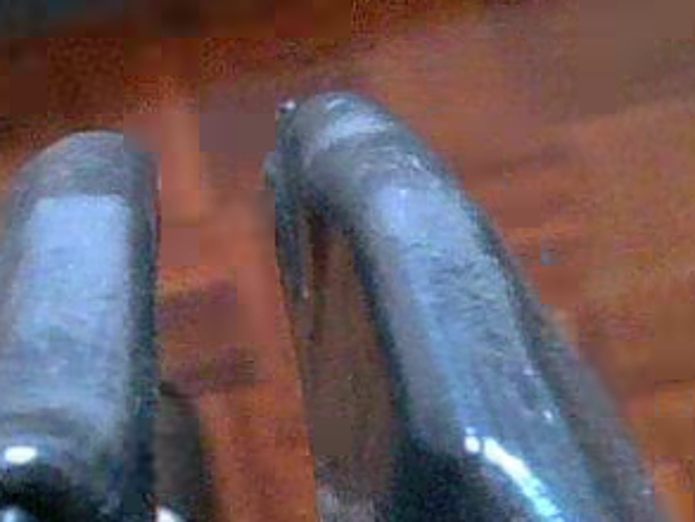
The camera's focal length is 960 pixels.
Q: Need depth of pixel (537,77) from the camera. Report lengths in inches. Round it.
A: ~29 in
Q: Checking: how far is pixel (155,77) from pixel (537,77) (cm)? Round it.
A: ~28 cm
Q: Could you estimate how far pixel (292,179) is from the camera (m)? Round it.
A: ~0.09 m
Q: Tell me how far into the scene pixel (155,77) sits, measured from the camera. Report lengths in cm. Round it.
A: ~68 cm
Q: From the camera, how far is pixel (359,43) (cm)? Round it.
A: ~71 cm
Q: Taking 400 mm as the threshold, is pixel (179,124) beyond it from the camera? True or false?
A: True
